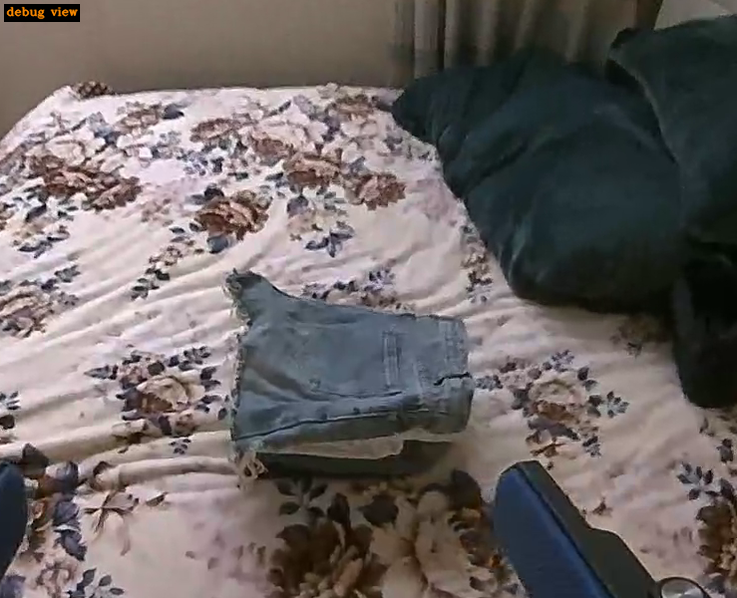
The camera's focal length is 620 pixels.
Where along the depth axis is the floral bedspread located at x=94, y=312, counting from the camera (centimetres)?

About 99.9 cm.

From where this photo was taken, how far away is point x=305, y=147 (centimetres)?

About 147.7 cm.

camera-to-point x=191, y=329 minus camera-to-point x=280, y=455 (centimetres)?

About 20.8 cm.

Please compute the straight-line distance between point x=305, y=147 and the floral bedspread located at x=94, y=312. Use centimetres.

About 70.4 cm.

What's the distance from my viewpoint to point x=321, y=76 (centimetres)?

About 196.7 cm.

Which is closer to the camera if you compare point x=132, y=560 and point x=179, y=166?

Point x=132, y=560.

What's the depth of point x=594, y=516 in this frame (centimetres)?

About 77.6 cm.

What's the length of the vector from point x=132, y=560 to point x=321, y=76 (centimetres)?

About 169.2 cm.

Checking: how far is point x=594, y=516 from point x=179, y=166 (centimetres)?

About 115.3 cm.

